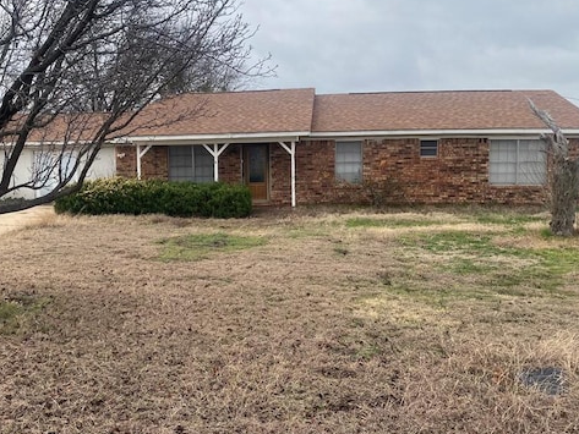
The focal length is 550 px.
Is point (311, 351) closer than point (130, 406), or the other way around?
point (130, 406)

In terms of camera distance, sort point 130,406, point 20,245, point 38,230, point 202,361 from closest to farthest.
point 130,406 < point 202,361 < point 20,245 < point 38,230

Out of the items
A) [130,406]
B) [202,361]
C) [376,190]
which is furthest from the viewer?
[376,190]

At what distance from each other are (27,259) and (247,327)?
5141 millimetres

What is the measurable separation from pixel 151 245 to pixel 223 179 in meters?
8.02

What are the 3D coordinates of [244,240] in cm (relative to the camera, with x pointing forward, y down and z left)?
(1104, 46, 91)

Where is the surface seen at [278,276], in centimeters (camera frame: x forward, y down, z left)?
(743, 80, 15)

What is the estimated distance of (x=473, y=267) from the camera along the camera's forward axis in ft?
27.7

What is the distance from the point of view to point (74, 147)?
17.8 ft

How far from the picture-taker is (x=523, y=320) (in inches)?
216

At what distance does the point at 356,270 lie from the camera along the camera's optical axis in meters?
7.92

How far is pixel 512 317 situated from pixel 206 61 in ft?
12.9

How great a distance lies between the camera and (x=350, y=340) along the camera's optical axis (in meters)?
4.80

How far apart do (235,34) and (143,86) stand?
104 cm

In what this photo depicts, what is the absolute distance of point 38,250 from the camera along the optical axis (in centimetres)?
958

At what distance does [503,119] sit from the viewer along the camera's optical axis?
17.8 metres

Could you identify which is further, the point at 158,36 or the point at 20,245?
the point at 20,245

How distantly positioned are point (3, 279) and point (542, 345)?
20.2 feet

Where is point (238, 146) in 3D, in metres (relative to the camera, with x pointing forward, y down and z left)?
(18.08, -2.35, 1.70)

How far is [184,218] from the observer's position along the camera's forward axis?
14.9m

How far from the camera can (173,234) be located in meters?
11.9

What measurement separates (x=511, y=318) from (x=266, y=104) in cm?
1494

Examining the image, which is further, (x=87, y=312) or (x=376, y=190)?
(x=376, y=190)
